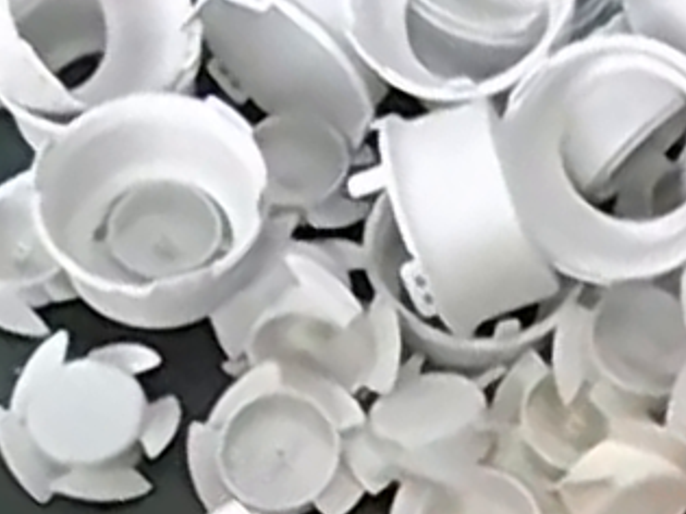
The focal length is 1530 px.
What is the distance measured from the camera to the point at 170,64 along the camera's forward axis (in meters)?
0.40

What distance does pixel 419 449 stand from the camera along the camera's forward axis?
0.35 meters

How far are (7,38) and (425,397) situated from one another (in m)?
0.13

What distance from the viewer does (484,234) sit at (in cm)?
33.4

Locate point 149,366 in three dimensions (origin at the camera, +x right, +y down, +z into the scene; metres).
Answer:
(-0.046, 0.026, 0.368)

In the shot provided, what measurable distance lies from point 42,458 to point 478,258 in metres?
0.11

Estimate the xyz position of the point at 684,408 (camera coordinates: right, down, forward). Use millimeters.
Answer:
(76, 34, 336)

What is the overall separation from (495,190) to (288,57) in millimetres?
97

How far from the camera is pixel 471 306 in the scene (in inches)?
13.90

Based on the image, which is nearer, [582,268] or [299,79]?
[582,268]

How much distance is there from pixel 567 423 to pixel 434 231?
0.223ft

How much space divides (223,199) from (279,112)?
36mm

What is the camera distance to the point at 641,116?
1.201 ft

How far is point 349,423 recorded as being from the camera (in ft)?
1.16

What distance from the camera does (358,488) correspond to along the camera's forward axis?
0.35 meters

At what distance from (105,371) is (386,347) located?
0.222 ft

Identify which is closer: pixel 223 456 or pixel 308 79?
pixel 223 456

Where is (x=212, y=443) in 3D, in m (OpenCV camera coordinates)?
(-0.030, 0.043, 0.355)

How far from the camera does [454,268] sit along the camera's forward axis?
0.34 metres

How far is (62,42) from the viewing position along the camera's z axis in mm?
426

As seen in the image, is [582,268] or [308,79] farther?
[308,79]
